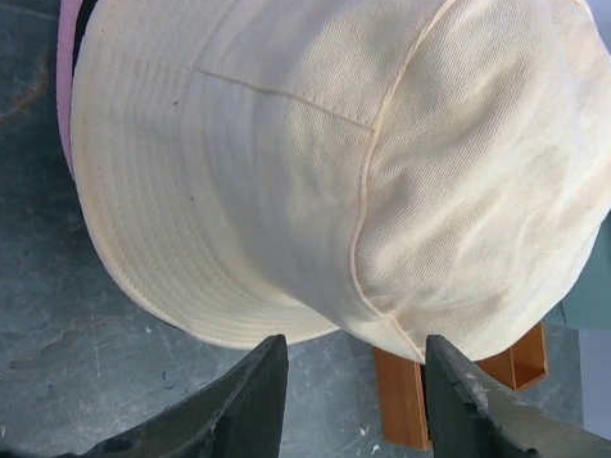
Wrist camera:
### Along the horizontal axis of the image, is the beige hat left or right of the pink brim? Answer in JSON.
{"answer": "right"}

### From the beige hat, is the pink brim down or up in the frame? Answer in JSON.
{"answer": "up"}

